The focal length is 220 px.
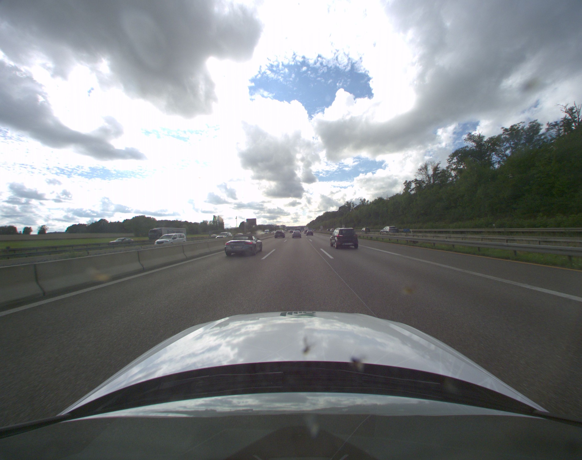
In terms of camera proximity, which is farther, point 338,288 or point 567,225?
point 567,225

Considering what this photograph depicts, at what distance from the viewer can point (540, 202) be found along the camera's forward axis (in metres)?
23.0

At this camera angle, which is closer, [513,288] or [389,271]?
[513,288]

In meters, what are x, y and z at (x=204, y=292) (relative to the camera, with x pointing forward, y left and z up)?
(5.53, 2.29, -1.58)

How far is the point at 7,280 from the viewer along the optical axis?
4.98 metres

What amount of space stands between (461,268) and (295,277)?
233 inches

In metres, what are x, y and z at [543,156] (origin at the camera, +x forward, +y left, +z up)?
(24.15, -27.60, 7.87)

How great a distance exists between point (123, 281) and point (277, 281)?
4999 mm

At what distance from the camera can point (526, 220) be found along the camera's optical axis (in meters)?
22.6

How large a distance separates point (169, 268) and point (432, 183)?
6364 cm

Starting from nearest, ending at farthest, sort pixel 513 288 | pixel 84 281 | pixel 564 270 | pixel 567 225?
pixel 513 288 < pixel 84 281 < pixel 564 270 < pixel 567 225

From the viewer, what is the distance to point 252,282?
21.2 ft

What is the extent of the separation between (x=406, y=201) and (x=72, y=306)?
196 feet

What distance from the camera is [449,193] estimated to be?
4026 centimetres

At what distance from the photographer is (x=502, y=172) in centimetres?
3461

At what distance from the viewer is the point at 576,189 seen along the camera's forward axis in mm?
21622

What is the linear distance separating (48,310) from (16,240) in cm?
12070

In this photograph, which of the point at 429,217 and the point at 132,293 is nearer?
the point at 132,293

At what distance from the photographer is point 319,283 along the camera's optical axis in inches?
243

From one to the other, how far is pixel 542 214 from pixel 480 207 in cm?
1040

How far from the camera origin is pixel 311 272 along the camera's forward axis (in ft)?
25.9

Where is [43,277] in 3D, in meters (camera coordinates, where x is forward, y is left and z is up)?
(5.69, 6.57, -1.25)

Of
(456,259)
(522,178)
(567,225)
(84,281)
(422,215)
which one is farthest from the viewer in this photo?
(422,215)
